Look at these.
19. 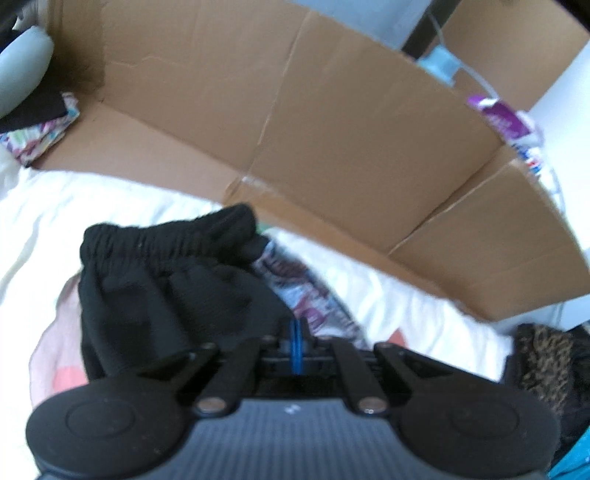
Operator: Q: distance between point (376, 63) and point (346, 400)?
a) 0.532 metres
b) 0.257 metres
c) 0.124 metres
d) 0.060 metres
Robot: b
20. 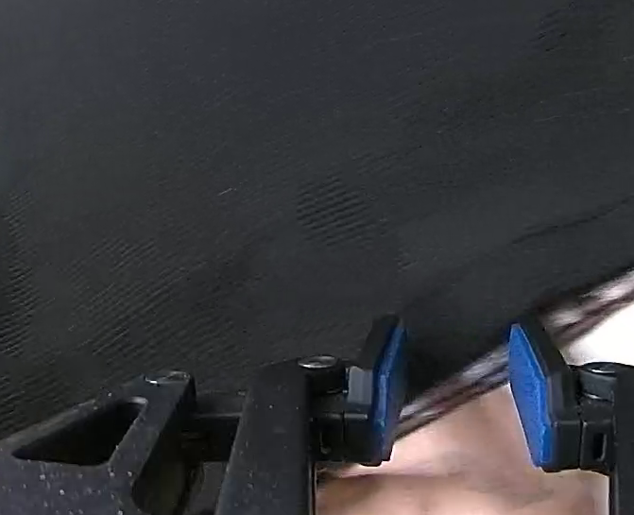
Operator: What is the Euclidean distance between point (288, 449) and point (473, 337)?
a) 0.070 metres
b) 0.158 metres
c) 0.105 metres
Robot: c
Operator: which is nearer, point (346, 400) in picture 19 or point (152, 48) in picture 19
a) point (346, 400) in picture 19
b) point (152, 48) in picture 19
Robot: a
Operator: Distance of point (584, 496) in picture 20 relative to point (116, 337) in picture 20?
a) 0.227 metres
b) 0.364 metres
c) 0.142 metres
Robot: c
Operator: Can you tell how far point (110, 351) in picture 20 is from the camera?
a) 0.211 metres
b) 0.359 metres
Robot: a
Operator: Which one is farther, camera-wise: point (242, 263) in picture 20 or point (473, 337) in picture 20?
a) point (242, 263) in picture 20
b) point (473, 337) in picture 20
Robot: a
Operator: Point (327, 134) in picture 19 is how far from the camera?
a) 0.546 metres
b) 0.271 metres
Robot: b
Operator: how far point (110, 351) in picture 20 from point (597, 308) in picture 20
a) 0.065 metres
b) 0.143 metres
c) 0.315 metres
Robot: b
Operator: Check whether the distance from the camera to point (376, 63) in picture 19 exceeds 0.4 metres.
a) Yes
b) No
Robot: b
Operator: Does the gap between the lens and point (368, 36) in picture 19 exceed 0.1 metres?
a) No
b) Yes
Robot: b
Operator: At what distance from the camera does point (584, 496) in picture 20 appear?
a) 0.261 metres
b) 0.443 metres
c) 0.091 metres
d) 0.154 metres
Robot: d
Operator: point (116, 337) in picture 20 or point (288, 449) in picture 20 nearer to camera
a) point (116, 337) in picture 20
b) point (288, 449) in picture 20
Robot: b
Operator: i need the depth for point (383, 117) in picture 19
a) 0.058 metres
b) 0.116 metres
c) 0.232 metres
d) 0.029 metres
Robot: c
